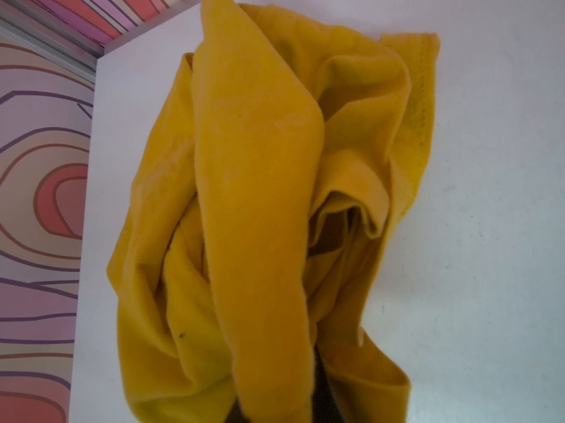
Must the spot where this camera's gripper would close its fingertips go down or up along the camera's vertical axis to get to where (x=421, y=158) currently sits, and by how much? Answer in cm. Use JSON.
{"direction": "up", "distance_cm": 7.7}

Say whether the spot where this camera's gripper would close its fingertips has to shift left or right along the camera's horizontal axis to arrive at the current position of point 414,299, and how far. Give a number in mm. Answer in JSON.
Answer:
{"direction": "right", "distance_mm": 74}

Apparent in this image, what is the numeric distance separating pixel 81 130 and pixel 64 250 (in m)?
0.155

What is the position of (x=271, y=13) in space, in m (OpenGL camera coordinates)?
(-0.006, 0.102, -0.129)

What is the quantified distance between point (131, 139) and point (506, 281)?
32.1cm

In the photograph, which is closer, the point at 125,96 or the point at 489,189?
the point at 489,189

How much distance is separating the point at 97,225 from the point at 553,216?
14.39 inches

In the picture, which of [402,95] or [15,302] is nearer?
[402,95]

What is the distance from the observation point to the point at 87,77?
13.20 inches

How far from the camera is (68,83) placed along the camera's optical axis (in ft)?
1.043

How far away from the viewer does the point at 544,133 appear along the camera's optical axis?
4.60 inches

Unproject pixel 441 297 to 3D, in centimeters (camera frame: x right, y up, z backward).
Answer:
(8.5, -4.3, -12.8)

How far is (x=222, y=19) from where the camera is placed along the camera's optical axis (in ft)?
0.370

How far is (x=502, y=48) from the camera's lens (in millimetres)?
127

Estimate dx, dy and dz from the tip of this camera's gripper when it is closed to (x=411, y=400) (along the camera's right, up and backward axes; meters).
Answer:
(0.070, -0.046, -0.034)

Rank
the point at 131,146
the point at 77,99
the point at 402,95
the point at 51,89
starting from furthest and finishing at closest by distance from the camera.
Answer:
the point at 77,99, the point at 51,89, the point at 131,146, the point at 402,95

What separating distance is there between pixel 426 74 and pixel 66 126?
0.413 m

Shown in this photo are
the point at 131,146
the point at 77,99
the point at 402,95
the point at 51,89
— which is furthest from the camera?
the point at 77,99

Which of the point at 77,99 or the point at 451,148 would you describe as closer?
the point at 451,148

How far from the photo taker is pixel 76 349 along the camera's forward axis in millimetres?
257

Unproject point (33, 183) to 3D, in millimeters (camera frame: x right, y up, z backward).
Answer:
(-298, 32, -282)

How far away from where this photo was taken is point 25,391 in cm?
27.2

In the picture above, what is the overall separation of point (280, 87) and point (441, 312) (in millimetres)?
134

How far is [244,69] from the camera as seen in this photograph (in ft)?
0.336

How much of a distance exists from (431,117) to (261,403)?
143 mm

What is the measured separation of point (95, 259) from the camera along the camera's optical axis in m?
0.258

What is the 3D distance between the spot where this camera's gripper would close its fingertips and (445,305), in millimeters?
93
